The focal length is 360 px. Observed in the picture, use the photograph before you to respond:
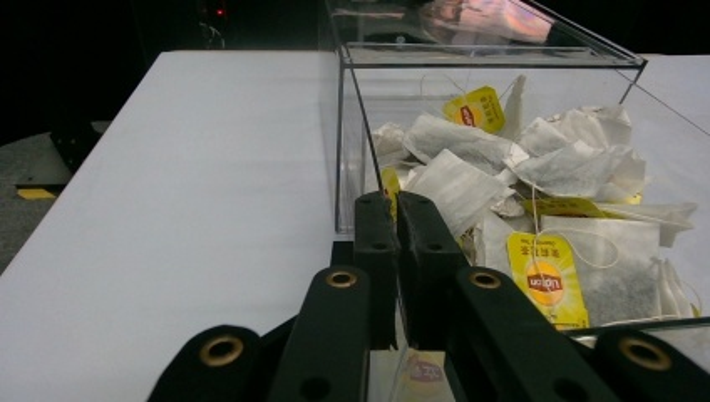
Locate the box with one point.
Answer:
(352,126)

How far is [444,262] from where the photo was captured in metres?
0.078

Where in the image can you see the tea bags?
[536, 168]
